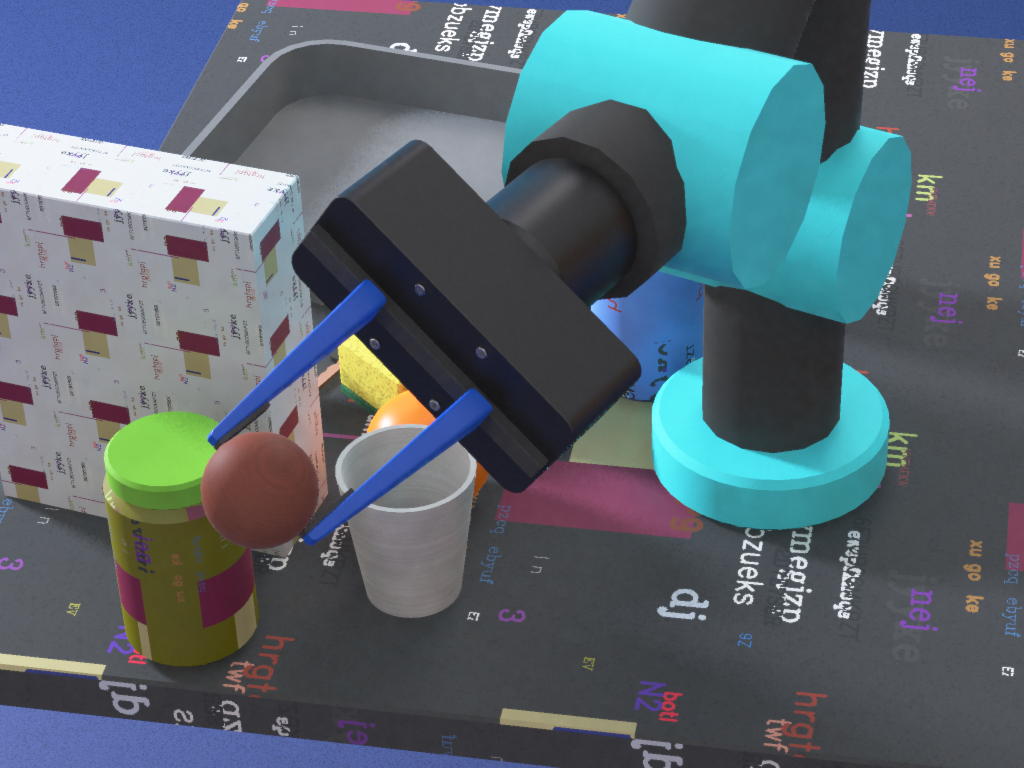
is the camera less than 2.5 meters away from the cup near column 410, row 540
yes

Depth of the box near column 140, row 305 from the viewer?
1.34 meters

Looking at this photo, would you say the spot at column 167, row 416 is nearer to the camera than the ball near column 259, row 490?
no

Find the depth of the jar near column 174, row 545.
1.28 meters

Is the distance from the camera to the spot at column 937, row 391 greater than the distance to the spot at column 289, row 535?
yes

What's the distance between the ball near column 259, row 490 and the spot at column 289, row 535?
0.02 meters

